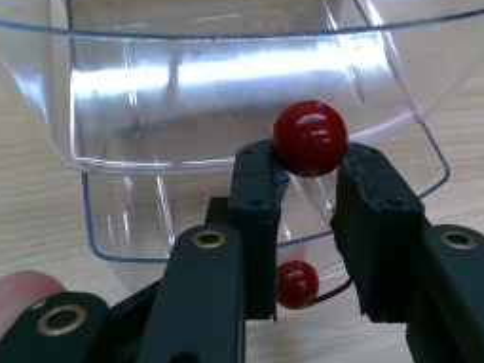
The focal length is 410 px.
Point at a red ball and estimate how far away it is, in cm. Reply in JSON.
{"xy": [308, 128], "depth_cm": 10.1}
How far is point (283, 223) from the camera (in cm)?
19.8
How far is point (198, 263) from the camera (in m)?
0.067
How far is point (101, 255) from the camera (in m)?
0.177
